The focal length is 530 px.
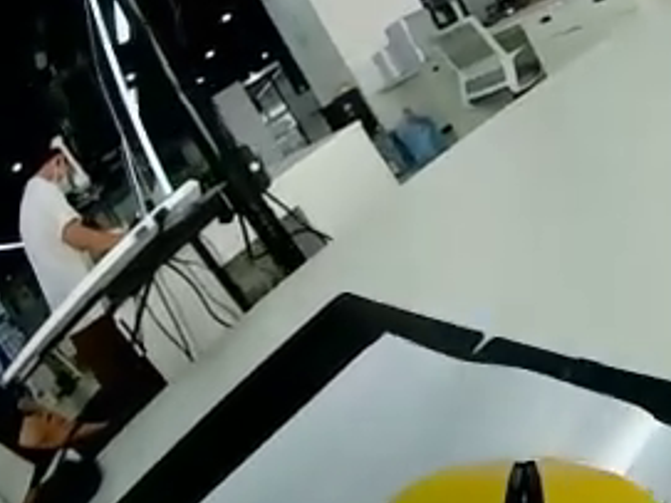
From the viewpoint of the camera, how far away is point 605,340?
0.155 metres

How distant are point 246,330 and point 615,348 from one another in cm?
35.4

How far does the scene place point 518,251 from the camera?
10.00 inches

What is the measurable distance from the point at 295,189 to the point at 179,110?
137.1cm

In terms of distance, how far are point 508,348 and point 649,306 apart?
5.7 cm

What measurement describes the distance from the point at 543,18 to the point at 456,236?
8.567 ft

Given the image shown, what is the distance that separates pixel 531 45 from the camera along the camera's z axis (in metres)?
2.646

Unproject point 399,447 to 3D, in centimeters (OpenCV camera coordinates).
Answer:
(2.0, 6.9, 17.7)

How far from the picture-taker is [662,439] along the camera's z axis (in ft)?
0.322

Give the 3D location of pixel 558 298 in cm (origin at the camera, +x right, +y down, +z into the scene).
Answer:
(8.9, 2.0, 19.6)

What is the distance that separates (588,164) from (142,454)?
380 millimetres

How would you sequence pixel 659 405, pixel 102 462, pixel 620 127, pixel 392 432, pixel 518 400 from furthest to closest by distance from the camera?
pixel 102 462, pixel 620 127, pixel 392 432, pixel 518 400, pixel 659 405

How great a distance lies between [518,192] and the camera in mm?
329

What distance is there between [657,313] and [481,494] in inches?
4.08

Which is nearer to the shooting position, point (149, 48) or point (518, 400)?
point (518, 400)

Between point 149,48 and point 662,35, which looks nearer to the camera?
point 662,35

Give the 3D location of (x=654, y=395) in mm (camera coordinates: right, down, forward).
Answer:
(86, 42, 122)

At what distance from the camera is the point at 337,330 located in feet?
1.047

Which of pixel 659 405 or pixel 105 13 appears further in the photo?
pixel 105 13

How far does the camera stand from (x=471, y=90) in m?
3.100

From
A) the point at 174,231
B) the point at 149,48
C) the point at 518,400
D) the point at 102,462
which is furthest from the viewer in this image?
the point at 149,48

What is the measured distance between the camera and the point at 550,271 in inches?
8.55

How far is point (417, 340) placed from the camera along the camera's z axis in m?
0.244
